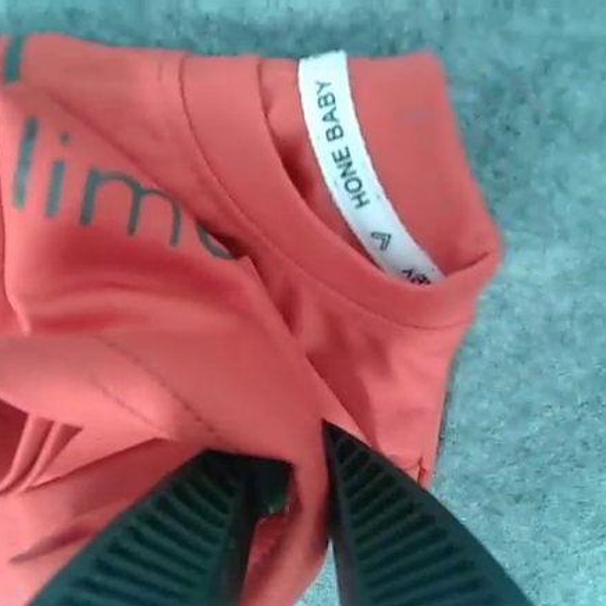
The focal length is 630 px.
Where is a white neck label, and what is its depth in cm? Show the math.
Pixel: (356, 163)
Edges: (308, 57), (406, 279)
Size in pixels = sqrt((406 - 308)^2 + (279 - 57)^2) = 243 px
Real size: about 5.0 cm
Depth = focal length * real size / size in pixels = 630 * 5.0 / 243 = 13.0 cm
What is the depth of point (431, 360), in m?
0.156
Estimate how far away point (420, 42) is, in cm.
14.5
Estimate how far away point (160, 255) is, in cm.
13.0
